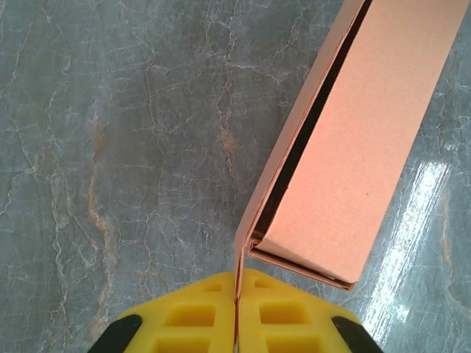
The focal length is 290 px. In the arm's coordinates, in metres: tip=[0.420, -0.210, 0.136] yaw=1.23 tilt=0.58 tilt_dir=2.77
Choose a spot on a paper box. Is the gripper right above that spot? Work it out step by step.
Paper box: pixel (368, 132)
Going straight down, the gripper lands at: (234, 244)
Gap right in the image ~ 0.052 m
Gap up in the image ~ 0.052 m
Image right, in the arm's axes = (cos(yaw), sin(yaw)) = (cos(1.23), sin(1.23)) = (0.334, 0.942)
Image up, in the arm's axes = (-sin(yaw), cos(yaw)) = (-0.942, 0.334)
Move = gap right * image right + gap up * image up = 0.052 * (0.334, 0.942) + 0.052 * (-0.942, 0.334) = (-0.032, 0.066) m
Goal = tip + move = (0.420, -0.210) + (-0.032, 0.066) = (0.388, -0.144) m
Length of the move = sqrt((-0.032)**2 + 0.066**2) = 0.073 m
Lined up (within 0.02 m)? 0.073 >= 0.02, so no
